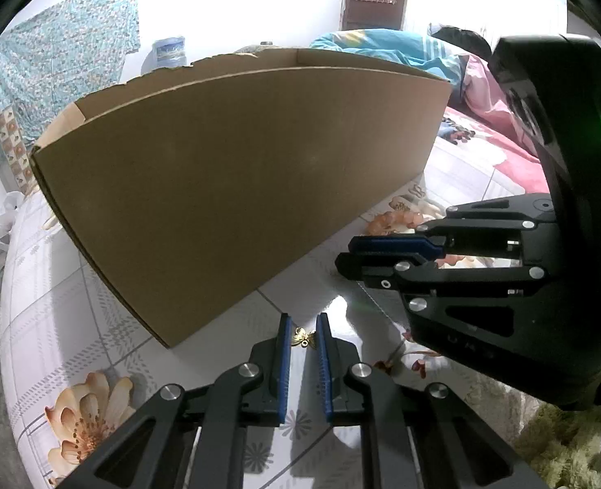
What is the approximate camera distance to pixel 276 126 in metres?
0.084

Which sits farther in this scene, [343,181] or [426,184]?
[426,184]

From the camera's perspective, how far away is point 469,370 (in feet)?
0.369

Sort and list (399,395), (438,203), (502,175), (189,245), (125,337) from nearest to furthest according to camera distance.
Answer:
1. (399,395)
2. (189,245)
3. (125,337)
4. (438,203)
5. (502,175)

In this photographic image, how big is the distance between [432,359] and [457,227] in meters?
0.076

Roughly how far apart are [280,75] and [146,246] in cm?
7.3

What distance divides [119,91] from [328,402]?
0.298 m

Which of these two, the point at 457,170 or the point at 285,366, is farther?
the point at 457,170

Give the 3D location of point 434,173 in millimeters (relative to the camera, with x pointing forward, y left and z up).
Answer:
(265, -161, 88)

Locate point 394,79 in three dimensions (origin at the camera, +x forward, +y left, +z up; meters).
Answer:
(0.111, -0.051, 0.092)

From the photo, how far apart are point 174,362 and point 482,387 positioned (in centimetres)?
18.0

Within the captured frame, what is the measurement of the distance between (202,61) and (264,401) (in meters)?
0.313

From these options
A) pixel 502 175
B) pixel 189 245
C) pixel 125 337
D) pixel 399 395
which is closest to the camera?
pixel 399 395

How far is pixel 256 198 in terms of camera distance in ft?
0.333

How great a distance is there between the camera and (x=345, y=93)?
0.312 ft

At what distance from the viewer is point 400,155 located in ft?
0.594

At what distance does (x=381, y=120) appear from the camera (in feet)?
0.425

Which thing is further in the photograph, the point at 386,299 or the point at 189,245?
the point at 386,299

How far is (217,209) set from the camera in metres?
0.089

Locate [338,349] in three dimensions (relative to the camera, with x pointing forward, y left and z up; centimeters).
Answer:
(9.1, -1.5, -4.0)

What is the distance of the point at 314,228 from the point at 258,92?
0.315 ft

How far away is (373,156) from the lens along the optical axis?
15.0cm

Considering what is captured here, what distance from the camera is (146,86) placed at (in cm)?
18.8
